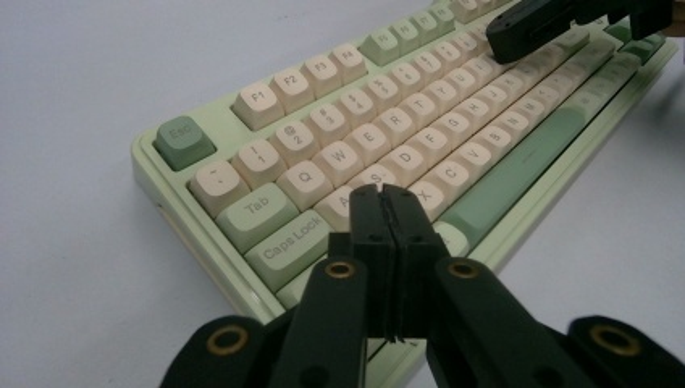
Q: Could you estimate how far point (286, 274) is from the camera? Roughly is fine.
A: 12 cm.
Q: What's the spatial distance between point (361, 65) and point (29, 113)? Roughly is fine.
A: 18 cm.
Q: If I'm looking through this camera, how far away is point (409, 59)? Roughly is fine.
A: 20 cm.
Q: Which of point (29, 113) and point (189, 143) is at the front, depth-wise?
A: Point (189, 143).
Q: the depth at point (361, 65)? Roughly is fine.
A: 18 cm.
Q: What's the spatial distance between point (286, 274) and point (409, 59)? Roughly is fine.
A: 15 cm.
